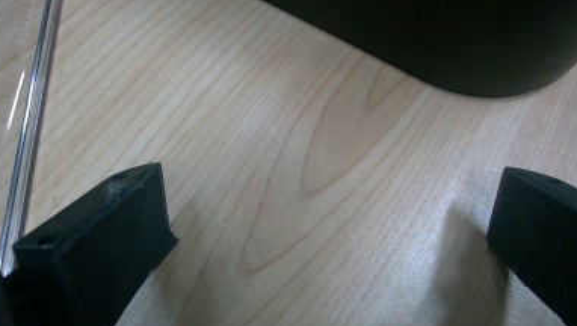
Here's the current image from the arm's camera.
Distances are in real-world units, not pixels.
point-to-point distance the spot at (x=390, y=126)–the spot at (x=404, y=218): 3.2 cm
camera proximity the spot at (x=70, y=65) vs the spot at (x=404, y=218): the spot at (x=404, y=218)
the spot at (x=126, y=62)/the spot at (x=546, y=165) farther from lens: the spot at (x=126, y=62)
